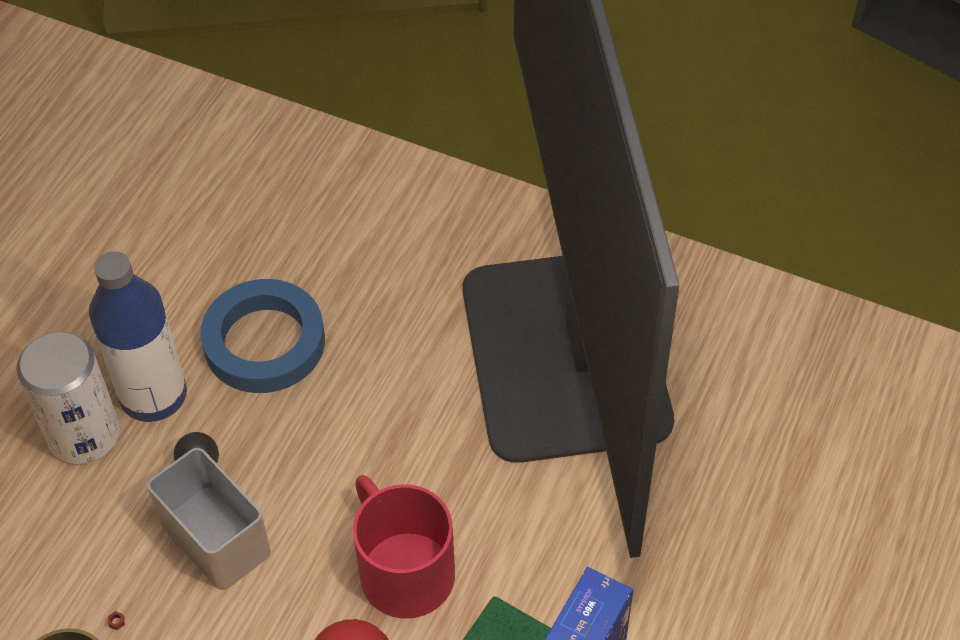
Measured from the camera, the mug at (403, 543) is 1.43 m away.
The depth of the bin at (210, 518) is 1.45 m.
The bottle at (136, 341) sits 1.41 m from the camera.
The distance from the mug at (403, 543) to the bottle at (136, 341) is 0.29 m.
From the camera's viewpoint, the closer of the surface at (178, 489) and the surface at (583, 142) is the surface at (583, 142).
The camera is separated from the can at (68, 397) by 1.39 m.
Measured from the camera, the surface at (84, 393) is 1.40 m away.
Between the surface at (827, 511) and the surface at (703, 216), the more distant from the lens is the surface at (703, 216).
